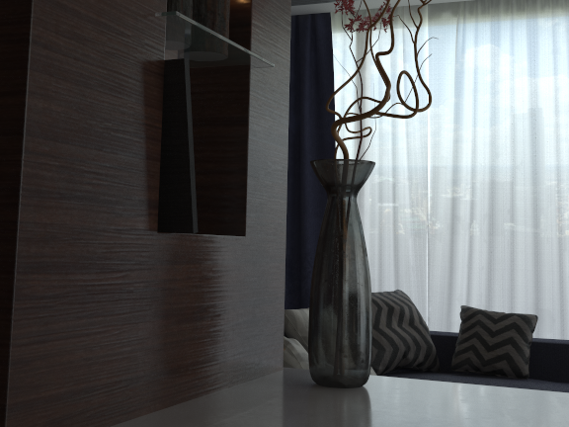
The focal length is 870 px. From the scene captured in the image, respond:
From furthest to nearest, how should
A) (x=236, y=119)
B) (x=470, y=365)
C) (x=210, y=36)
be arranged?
(x=470, y=365), (x=236, y=119), (x=210, y=36)

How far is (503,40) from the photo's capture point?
5576 mm

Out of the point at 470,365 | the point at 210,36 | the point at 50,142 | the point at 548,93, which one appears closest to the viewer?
the point at 50,142

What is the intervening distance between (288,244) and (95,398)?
16.3 ft

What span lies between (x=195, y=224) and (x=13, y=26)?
37 cm

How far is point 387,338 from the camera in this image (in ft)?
15.3

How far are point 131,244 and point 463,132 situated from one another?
4808 mm

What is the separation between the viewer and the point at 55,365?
0.90 meters

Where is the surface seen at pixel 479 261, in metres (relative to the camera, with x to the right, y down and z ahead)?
(1.22, 0.29, 5.60)

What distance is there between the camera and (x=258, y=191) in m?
1.39

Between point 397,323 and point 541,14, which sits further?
point 541,14

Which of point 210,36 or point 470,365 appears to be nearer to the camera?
point 210,36

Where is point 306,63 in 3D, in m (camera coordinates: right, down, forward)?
(0.15, -1.02, 5.92)

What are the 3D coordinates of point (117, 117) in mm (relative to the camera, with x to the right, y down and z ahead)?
(-194, -111, 996)

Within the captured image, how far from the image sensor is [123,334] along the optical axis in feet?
3.36

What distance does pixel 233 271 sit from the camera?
131cm

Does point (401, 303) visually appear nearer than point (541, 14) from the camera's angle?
Yes

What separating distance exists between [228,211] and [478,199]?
4441mm

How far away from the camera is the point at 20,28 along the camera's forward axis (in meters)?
0.85

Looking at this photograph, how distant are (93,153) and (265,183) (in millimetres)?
502

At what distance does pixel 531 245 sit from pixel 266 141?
431 centimetres

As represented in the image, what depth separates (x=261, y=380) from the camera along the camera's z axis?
4.54ft

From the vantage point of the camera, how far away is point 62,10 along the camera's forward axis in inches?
35.1
